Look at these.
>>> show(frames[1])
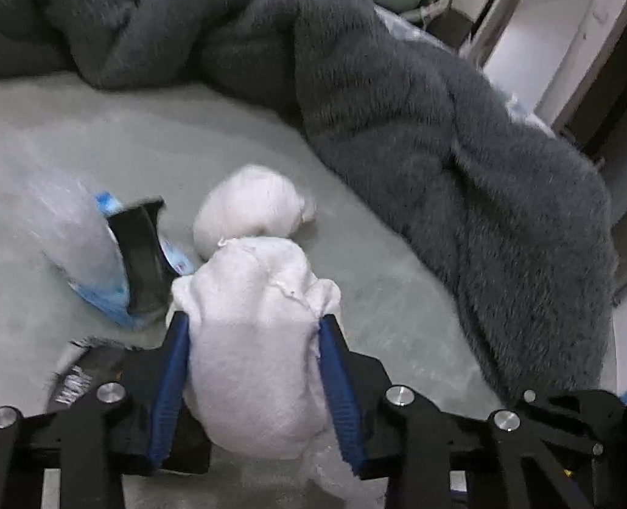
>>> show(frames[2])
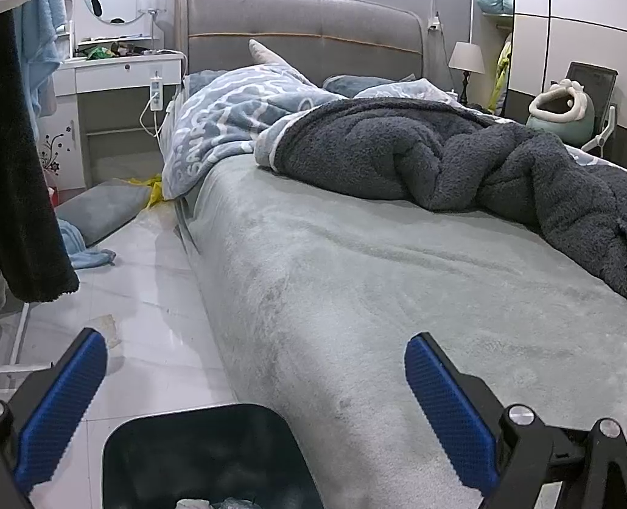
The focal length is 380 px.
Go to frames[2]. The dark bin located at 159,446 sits 0.405 metres from the camera.
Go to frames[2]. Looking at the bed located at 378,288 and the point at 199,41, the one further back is the point at 199,41.
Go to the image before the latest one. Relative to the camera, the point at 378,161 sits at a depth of 0.320 metres.
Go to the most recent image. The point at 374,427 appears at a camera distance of 0.275 metres.
